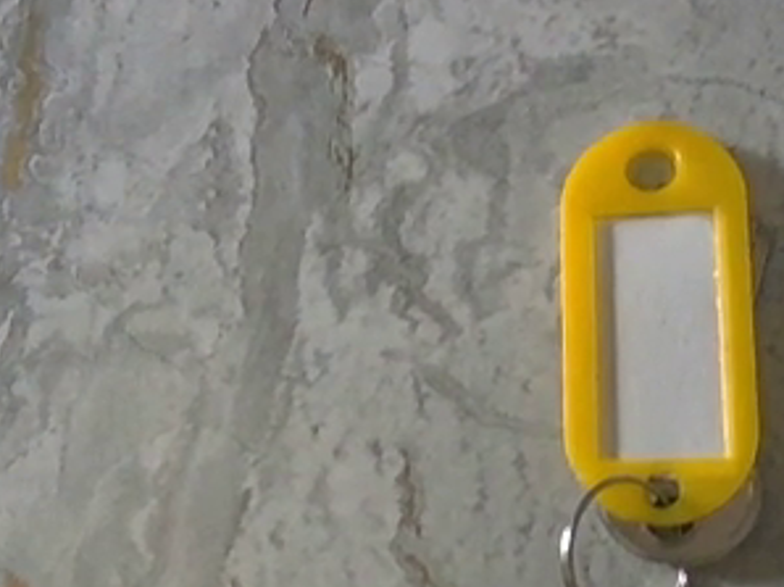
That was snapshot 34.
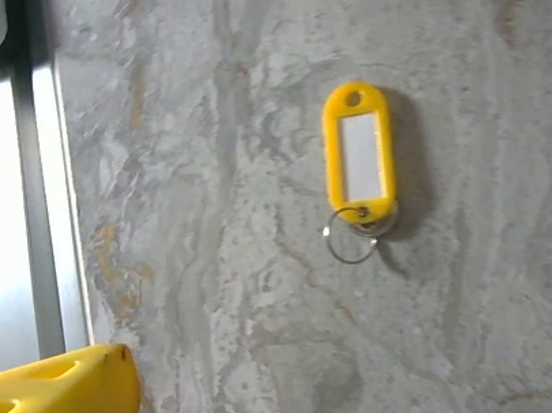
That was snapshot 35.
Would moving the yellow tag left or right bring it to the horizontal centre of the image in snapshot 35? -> left
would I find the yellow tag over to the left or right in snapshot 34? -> right
